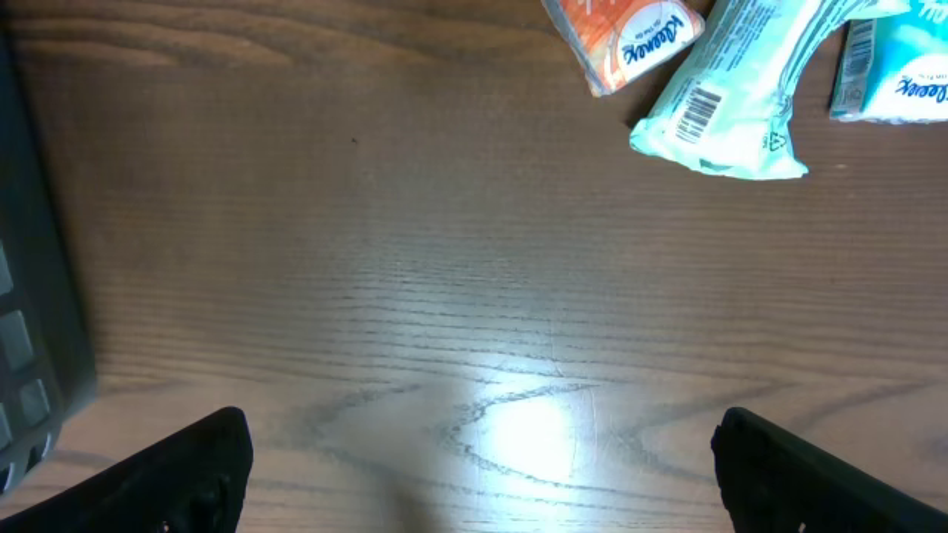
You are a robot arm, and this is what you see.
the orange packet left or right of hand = Right
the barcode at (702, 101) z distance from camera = 216mm
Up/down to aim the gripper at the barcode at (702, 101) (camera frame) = Up
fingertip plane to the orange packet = 161mm
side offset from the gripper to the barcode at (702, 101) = Right by 102mm
